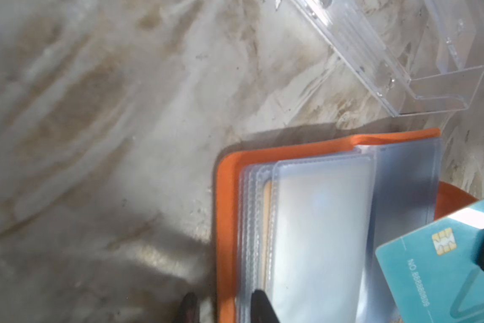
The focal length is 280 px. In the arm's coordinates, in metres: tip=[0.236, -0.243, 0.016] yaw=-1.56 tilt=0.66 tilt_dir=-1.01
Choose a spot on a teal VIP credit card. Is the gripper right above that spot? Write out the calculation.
Teal VIP credit card: at (455, 290)
Spot straight below the gripper: (212, 303)
Error right in the picture ≈ 0.106 m
Error up in the picture ≈ -0.013 m (as if seen from straight overhead; perspective puts the point's pixel above the landing spot)
Picture right, in the arm's axes = (cos(yaw), sin(yaw)) = (cos(-1.56), sin(-1.56)) = (0.011, -1.000)
Picture up, in the arm's axes = (-sin(yaw), cos(yaw)) = (1.000, 0.011)
Move = error right · picture right + error up · picture up = 0.106 · (0.011, -1.000) + (-0.013) · (1.000, 0.011) = (-0.012, -0.106) m
Target = tip + move = (0.236, -0.243) + (-0.012, -0.106) = (0.224, -0.349) m
Distance to move = √((-0.012)² + (-0.106)²) = 0.107 m
Lined up (within 0.02 m)? 0.107 ≥ 0.02, so no
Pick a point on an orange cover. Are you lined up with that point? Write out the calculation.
Orange cover: at (225, 233)
Spot straight below the gripper: (212, 303)
Error right in the picture ≈ 0.005 m
Error up in the picture ≈ 0.023 m
Picture right, in the arm's axes = (cos(yaw), sin(yaw)) = (cos(-1.56), sin(-1.56)) = (0.011, -1.000)
Picture up, in the arm's axes = (-sin(yaw), cos(yaw)) = (1.000, 0.011)
Move = error right · picture right + error up · picture up = 0.005 · (0.011, -1.000) + 0.023 · (1.000, 0.011) = (0.023, -0.005) m
Target = tip + move = (0.236, -0.243) + (0.023, -0.005) = (0.259, -0.248) m
Distance to move = √(0.023² + (-0.005)²) = 0.024 m
Lined up (within 0.02 m)? 0.024 ≥ 0.02, so no
